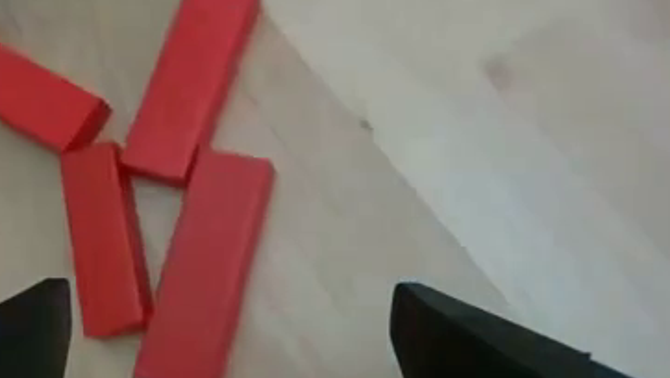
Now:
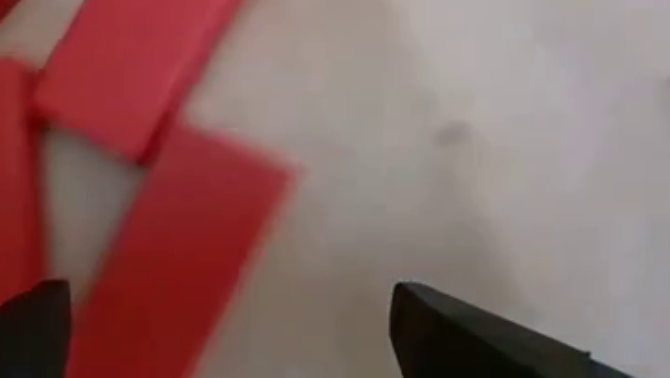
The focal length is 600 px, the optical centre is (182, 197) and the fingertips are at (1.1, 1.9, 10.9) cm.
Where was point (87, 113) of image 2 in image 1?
[152, 161]
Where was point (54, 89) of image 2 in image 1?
[132, 151]
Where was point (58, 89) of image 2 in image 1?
[134, 151]
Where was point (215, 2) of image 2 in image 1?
[212, 88]
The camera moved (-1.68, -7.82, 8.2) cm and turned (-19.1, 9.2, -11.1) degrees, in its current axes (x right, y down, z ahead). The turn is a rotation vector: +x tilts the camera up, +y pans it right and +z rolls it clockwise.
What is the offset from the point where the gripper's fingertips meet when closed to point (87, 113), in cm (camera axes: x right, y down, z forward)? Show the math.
Match in image 1: (152, 161)
Lens distortion: small
Corrected for the turn = (152, 161) rotated by (19.1, -9.2, 11.1) degrees = (76, -70)
Parallax in y = -70 - 113 = -183 px
Pixels from centre = -70 - 197 = -267 px
Depth = (focal length * move down - pixels from centre * move ahead) / parallax = (600 * (-7.82) - (-267) * 8.2) / (-183) = (-4692 - (-2189.4)) / (-183) = -2502.6 / (-183) = 13.7 cm
Right of the camera = (x - centre x) * depth / focal length = (87 - 182) * 13.7 / 600 = -2.2 cm
Down from the camera = (y - centre y) * depth / focal length = (113 - 197) * 13.7 / 600 = -1.9 cm
From the fingertips = (right, down, depth) - fingertips = (-2.2, -1.9, 13.7) - (1.1, 1.9, 10.9) = (-3.3, -3.8, 2.8) cm
Between the fingers? no
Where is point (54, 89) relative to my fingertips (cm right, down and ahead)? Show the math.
Match in image 1: (132, 151)
Lens distortion: small
Corrected for the turn = (132, 151) rotated by (19.1, -9.2, 11.1) degrees = (55, -88)
Parallax in y = -88 - 89 = -177 px
Pixels from centre = -88 - 197 = -285 px
Depth = (focal length * move down - pixels from centre * move ahead) / parallax = (600 * (-7.82) - (-285) * 8.2) / (-177) = (-4692 - (-2337)) / (-177) = -2355 / (-177) = 13.3 cm
Right of the camera = (x - centre x) * depth / focal length = (54 - 182) * 13.3 / 600 = -2.8 cm
Down from the camera = (y - centre y) * depth / focal length = (89 - 197) * 13.3 / 600 = -2.4 cm
From the fingertips = (right, down, depth) - fingertips = (-2.8, -2.4, 13.3) - (1.1, 1.9, 10.9) = (-3.9, -4.3, 2.4) cm
Between the fingers? no
